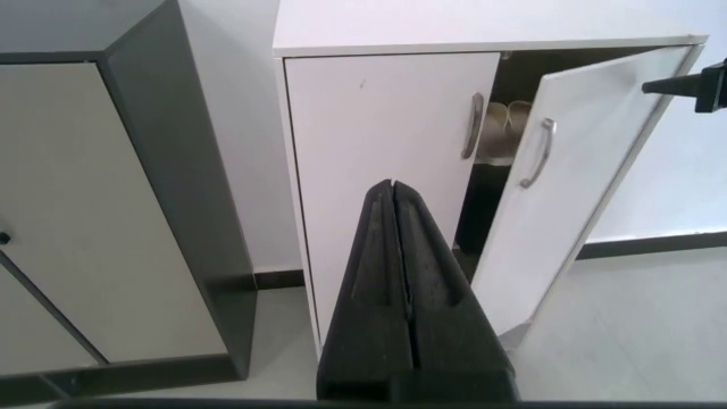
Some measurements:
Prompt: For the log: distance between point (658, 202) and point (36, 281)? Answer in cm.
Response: 152.2 cm

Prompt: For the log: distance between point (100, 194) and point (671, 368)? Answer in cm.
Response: 133.5 cm

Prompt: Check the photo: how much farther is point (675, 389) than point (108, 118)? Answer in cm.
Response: 49.3 cm

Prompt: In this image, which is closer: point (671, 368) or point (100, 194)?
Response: Point (100, 194)

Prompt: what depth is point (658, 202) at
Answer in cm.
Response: 111.2 cm

